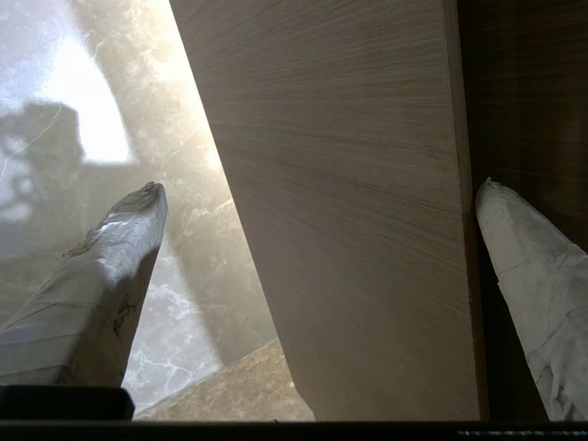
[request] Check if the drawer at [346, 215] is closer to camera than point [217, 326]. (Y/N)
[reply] Y
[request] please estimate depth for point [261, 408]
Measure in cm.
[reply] Approximately 66.5 cm.
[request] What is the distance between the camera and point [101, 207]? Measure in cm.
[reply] Roughly 61.2 cm.
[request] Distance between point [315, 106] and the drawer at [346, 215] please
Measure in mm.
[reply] It comes to 53 mm.
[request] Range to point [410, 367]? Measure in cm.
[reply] Estimated at 19.9 cm.
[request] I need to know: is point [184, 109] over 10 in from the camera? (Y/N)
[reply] Y
